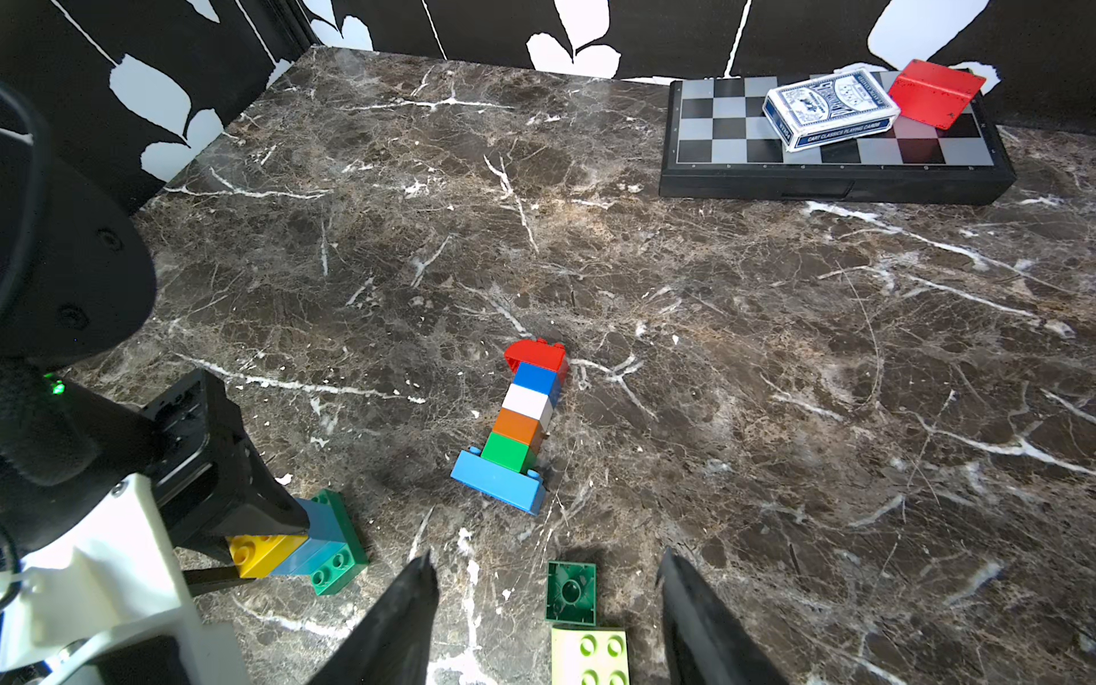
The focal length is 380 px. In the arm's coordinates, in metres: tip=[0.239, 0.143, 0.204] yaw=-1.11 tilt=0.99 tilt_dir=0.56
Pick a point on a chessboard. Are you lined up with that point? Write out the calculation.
Chessboard: pixel (725, 155)
Where the gripper would land if it went straight down: (587, 582)
Offset right in the picture: about 0.155 m
Offset up in the picture: about 0.342 m
Picture right, in the arm's axes = (cos(yaw), sin(yaw)) = (cos(-1.11), sin(-1.11)) = (0.445, -0.896)
Picture up, in the arm's axes = (-sin(yaw), cos(yaw)) = (0.896, 0.445)
Move = offset right * picture right + offset up * picture up = 0.155 * (0.445, -0.896) + 0.342 * (0.896, 0.445) = (0.375, 0.013) m
New position = tip + move = (0.239, 0.143) + (0.375, 0.013) = (0.614, 0.156) m
Distance to move = sqrt(0.375^2 + 0.013^2) = 0.375 m
Lined up (within 0.02 m)? 0.375 >= 0.02, so no
